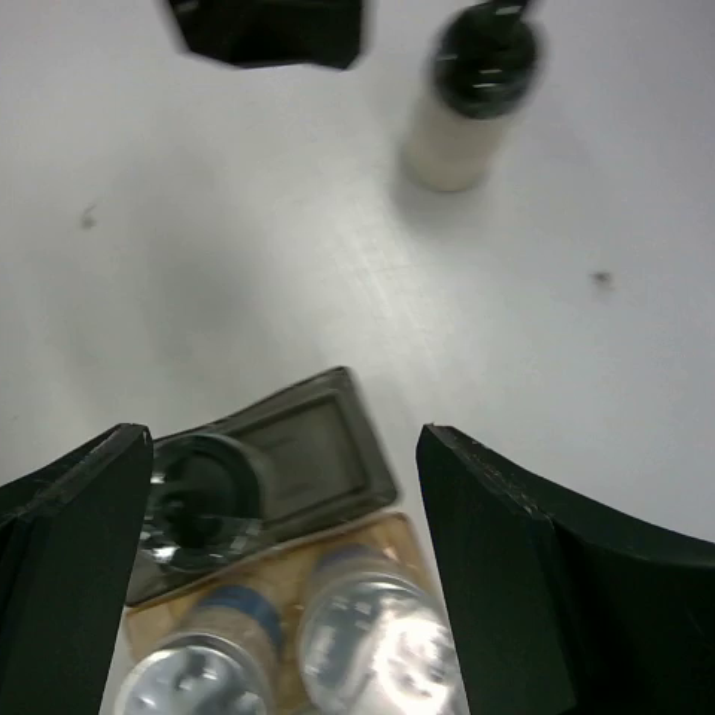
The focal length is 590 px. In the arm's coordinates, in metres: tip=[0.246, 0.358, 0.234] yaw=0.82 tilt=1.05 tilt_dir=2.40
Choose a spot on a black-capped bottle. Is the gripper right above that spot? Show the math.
Black-capped bottle: at (200, 499)
Where the gripper would land: (299, 458)
Error right in the image ≈ -0.042 m
Error up in the image ≈ -0.020 m
Image right, in the arm's axes = (cos(yaw), sin(yaw)) = (cos(0.82), sin(0.82)) = (0.682, 0.731)
Image up, in the arm's axes = (-sin(yaw), cos(yaw)) = (-0.731, 0.682)
Move = error right * image right + error up * image up = -0.042 * (0.682, 0.731) + (-0.020) * (-0.731, 0.682) = (-0.014, -0.044) m
Target = tip + move = (0.246, 0.358) + (-0.014, -0.044) = (0.232, 0.314) m
Length of the move = sqrt((-0.014)^2 + (-0.044)^2) = 0.046 m
Lined up (within 0.02 m)? 0.046 >= 0.02, so no
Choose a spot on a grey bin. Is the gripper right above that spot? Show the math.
Grey bin: at (323, 449)
Where the gripper would land: (299, 458)
Error right in the image ≈ 0.015 m
Error up in the image ≈ 0.006 m
Image right, in the arm's axes = (cos(yaw), sin(yaw)) = (cos(0.82), sin(0.82)) = (0.682, 0.731)
Image up, in the arm's axes = (-sin(yaw), cos(yaw)) = (-0.731, 0.682)
Move = error right * image right + error up * image up = 0.015 * (0.682, 0.731) + 0.006 * (-0.731, 0.682) = (0.006, 0.015) m
Target = tip + move = (0.246, 0.358) + (0.006, 0.015) = (0.252, 0.373) m
Length of the move = sqrt(0.006^2 + 0.015^2) = 0.016 m
Lined up (within 0.02 m)? 0.016 < 0.02, so yes
